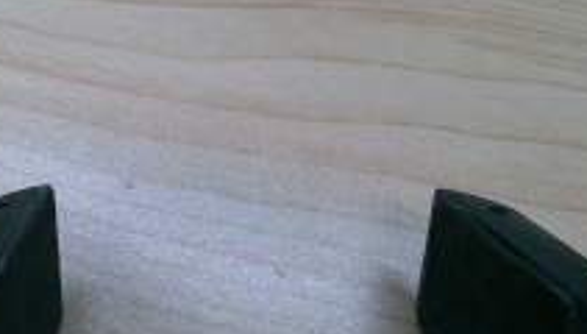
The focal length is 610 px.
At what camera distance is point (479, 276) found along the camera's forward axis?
82mm

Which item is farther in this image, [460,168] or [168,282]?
[460,168]

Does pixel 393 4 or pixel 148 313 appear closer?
pixel 148 313

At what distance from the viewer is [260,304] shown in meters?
0.10

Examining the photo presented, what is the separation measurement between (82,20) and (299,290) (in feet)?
0.26

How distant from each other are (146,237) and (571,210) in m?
0.08

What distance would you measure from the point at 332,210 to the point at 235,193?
19 millimetres

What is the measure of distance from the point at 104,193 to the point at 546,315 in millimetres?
77

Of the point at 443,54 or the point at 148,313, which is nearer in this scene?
the point at 148,313

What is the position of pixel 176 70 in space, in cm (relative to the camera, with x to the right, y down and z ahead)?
(-2.6, -2.1, 13.2)

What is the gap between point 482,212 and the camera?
3.44 inches

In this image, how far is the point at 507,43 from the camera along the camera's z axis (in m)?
0.15

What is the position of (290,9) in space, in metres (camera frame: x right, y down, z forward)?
(-0.001, -0.037, 0.146)

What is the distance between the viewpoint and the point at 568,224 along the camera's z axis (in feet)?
0.41

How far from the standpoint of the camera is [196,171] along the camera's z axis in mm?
118

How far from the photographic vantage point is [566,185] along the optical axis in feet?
0.42

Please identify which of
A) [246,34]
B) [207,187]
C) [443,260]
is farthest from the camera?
[246,34]

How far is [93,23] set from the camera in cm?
13.6

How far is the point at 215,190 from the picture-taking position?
0.383 ft

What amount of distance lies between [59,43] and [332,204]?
0.07 metres

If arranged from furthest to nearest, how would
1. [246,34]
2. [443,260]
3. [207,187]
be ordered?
[246,34] > [207,187] > [443,260]

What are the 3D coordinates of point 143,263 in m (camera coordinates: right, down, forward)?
(-0.027, 0.017, 0.106)
